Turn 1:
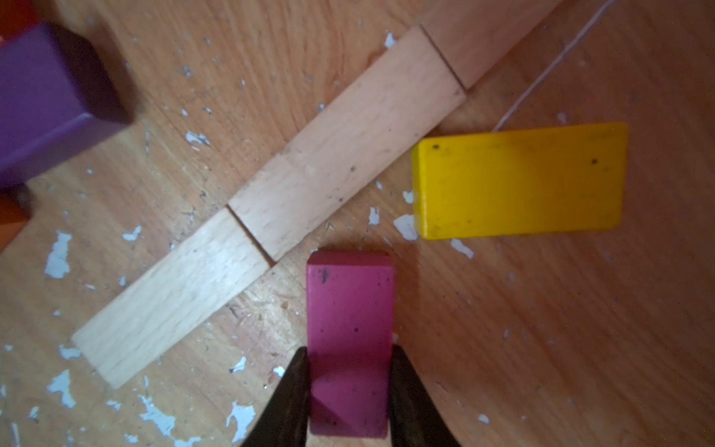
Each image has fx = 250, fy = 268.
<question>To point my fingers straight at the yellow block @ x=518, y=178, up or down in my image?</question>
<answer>up</answer>
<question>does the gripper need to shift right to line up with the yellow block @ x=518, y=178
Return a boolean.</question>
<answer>True</answer>
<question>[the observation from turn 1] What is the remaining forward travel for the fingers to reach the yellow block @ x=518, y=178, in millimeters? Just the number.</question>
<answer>11</answer>
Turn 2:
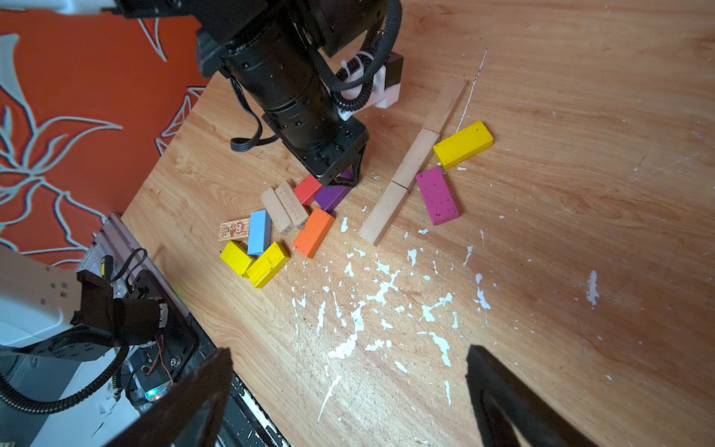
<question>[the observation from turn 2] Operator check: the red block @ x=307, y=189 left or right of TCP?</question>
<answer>left</answer>
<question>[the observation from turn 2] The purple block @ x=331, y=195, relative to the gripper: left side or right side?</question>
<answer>left</answer>
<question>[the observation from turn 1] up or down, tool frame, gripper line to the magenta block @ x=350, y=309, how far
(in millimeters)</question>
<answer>up 27</answer>
